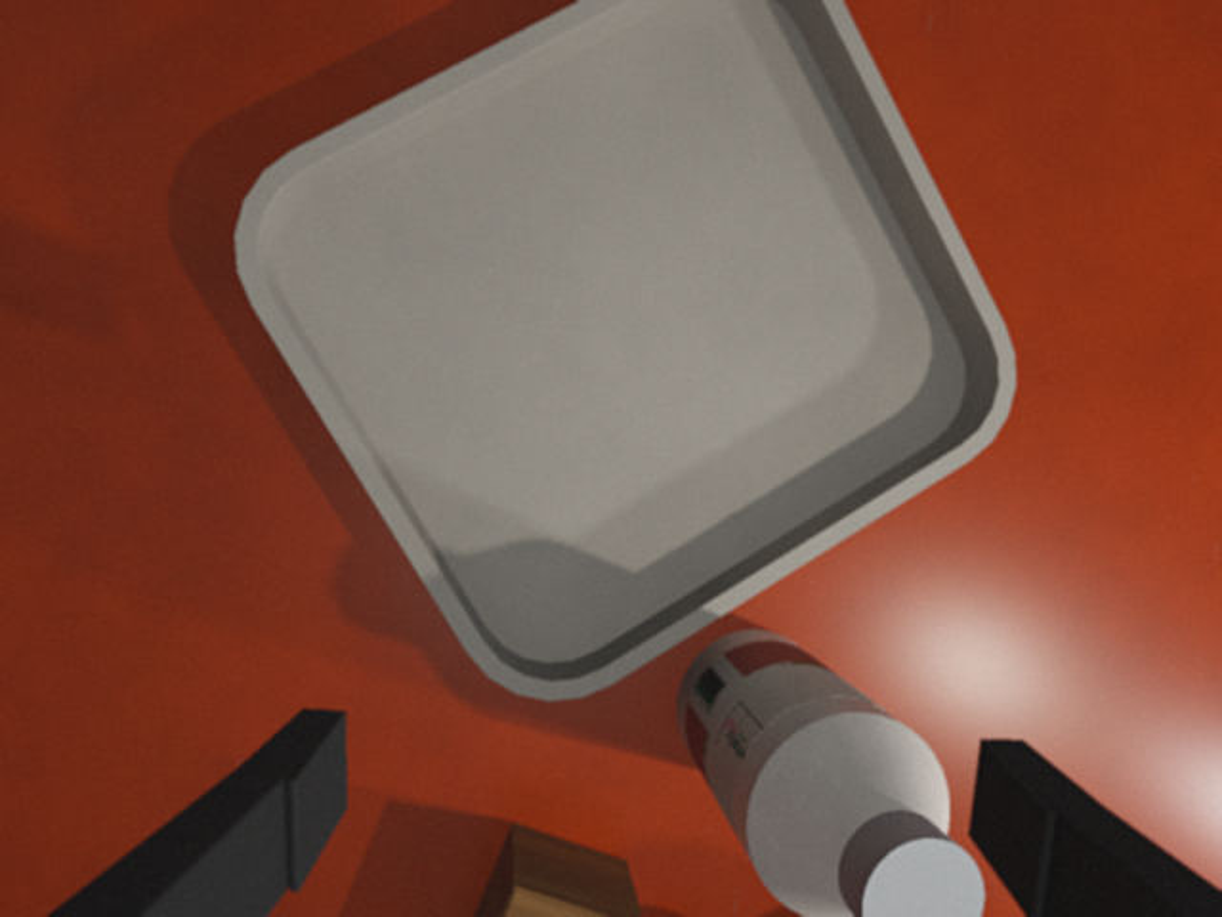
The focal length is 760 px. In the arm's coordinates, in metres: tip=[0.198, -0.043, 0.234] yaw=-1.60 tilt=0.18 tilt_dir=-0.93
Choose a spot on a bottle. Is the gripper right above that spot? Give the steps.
Bottle: pixel (821, 786)
Where the gripper would land: (574, 581)
Offset right in the image ≈ 0.058 m
Offset up in the image ≈ -0.033 m
Image right, in the arm's axes = (cos(yaw), sin(yaw)) = (cos(-1.60), sin(-1.60)) = (-0.029, -1.000)
Image up, in the arm's axes = (-sin(yaw), cos(yaw)) = (1.000, -0.029)
Move = offset right × image right + offset up × image up = 0.058 × (-0.029, -1.000) + (-0.033) × (1.000, -0.029) = (-0.035, -0.057) m
Goal = tip + move = (0.198, -0.043) + (-0.035, -0.057) = (0.163, -0.100) m
Distance to move = √((-0.035)² + (-0.057)²) = 0.067 m
Lined up (within 0.02 m)? 0.067 ≥ 0.02, so no
